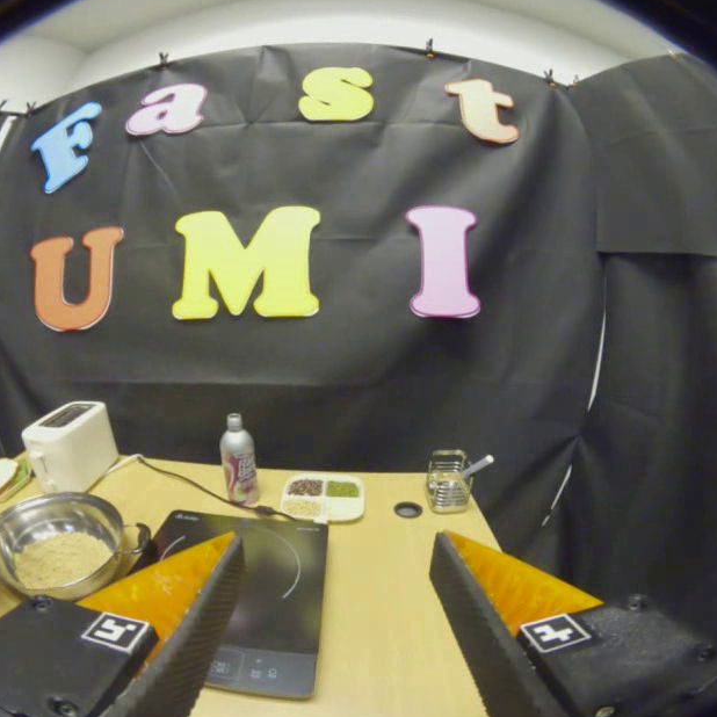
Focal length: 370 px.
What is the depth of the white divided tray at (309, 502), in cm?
70.8
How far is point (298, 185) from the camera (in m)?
0.77
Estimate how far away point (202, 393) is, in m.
0.86
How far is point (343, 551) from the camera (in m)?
0.54
